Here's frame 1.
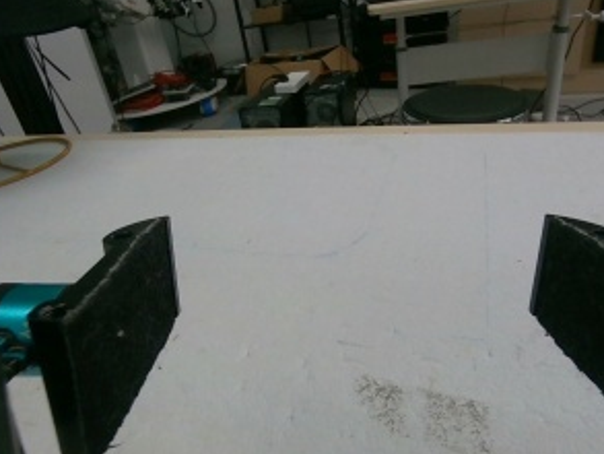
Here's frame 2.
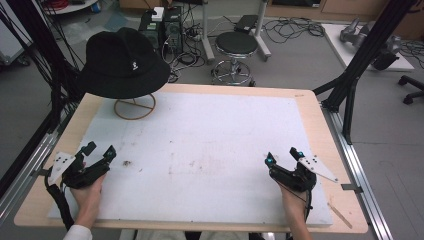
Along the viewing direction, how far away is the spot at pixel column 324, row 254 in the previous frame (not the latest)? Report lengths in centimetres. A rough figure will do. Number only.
27
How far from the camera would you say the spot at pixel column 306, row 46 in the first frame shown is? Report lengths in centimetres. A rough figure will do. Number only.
321
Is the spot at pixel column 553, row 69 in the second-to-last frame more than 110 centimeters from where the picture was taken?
Yep
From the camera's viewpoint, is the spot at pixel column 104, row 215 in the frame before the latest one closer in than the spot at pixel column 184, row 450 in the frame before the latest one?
Nope
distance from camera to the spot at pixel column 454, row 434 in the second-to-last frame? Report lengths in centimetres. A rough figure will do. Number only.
16
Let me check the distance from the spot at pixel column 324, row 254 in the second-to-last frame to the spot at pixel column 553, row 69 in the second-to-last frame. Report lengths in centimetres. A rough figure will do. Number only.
181
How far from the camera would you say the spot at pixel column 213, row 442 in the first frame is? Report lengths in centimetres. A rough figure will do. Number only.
17
